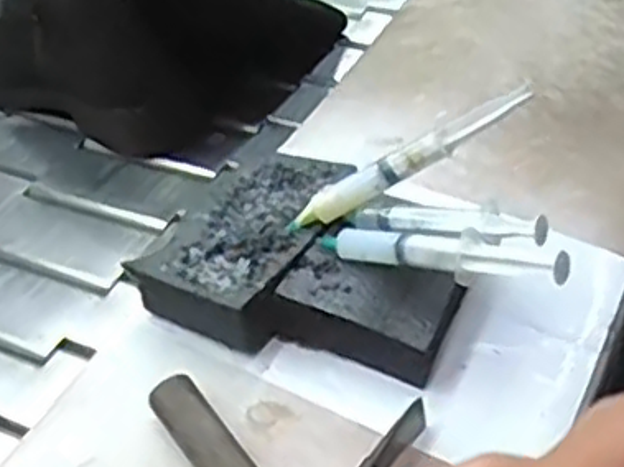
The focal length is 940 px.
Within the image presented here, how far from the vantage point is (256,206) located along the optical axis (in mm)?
549

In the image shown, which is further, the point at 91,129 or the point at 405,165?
the point at 91,129

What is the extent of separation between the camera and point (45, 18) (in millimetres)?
703

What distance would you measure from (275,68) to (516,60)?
0.686ft

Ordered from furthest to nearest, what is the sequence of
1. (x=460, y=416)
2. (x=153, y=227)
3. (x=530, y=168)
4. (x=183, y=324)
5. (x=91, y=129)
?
(x=91, y=129) → (x=153, y=227) → (x=530, y=168) → (x=183, y=324) → (x=460, y=416)

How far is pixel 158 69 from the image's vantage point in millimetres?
711

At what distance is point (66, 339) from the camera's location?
60.3cm

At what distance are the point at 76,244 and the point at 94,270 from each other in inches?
1.33

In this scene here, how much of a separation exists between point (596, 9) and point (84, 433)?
1.654 feet

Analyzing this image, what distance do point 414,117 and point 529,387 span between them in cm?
24.2

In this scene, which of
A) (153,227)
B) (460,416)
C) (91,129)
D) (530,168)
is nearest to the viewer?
(460,416)

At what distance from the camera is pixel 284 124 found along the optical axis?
2.488 feet

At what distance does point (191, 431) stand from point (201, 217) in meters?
0.138

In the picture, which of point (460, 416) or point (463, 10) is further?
point (463, 10)

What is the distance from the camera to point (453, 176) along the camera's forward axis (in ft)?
1.940

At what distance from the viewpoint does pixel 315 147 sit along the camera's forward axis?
0.641 metres

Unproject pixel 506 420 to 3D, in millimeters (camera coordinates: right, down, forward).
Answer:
(97, 93, 458)

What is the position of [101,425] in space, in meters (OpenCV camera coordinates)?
(-0.104, 0.096, 0.476)

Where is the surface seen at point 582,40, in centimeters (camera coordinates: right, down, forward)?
(20.4, -14.7, 69.7)

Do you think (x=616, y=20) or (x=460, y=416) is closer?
(x=460, y=416)

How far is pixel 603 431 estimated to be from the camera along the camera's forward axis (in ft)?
0.413

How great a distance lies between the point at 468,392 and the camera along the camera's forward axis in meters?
0.469

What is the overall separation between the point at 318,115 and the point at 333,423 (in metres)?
0.278
